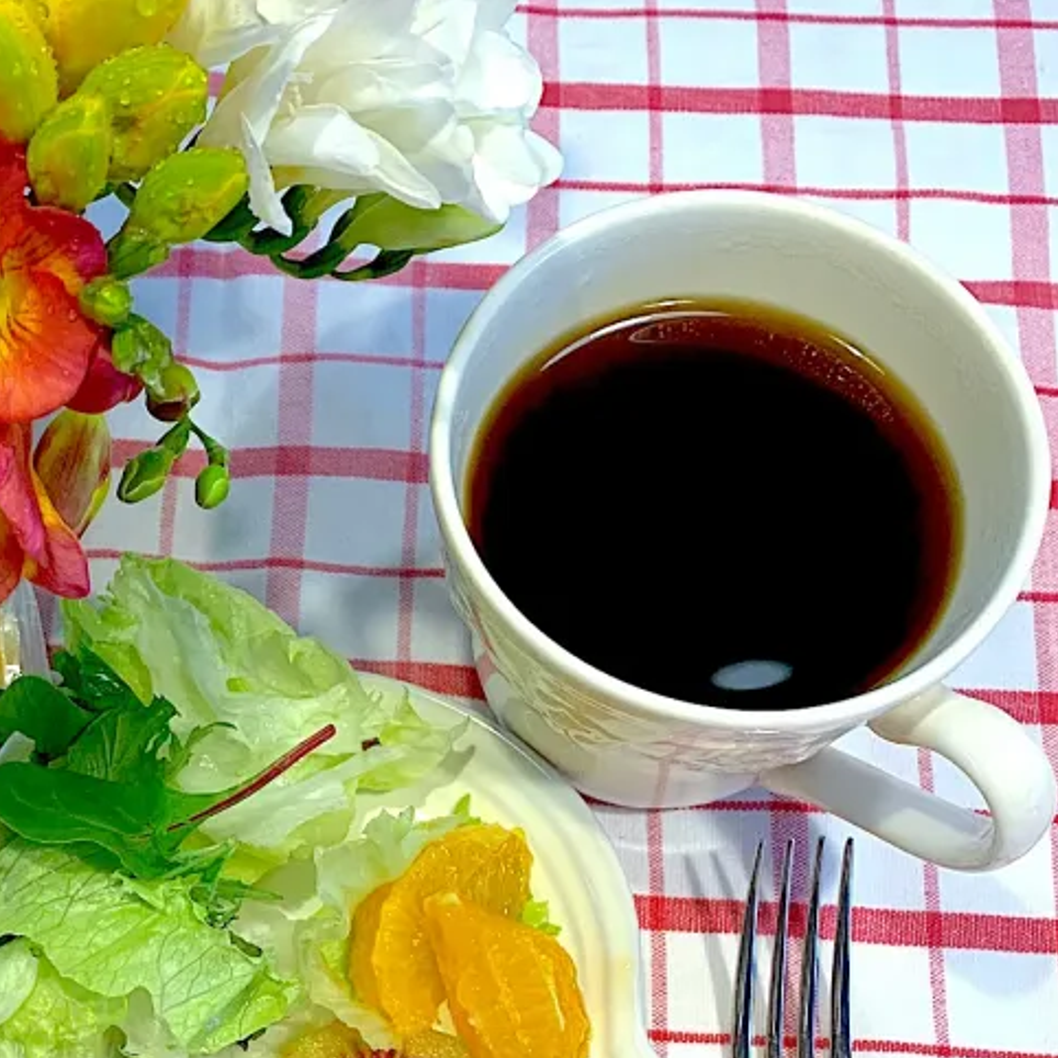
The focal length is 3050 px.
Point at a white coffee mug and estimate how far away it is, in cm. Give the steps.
Location: (951, 400)
Opposite edges: (635, 203), (931, 861)
Size in the image = √((931 − 635)² + (861 − 203)²) = 722 px
Actual size ≈ 12.6 cm
Distance from the camera = focal length × actual size ÷ size in the image = 3050 × 12.6 ÷ 722 = 53.2 cm
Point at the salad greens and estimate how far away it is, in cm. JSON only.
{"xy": [115, 879], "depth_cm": 55.1}
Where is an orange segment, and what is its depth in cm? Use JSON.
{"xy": [510, 997], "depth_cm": 55.2}
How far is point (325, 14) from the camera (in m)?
0.44
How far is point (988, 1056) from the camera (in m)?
0.60
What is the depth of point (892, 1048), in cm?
59.5
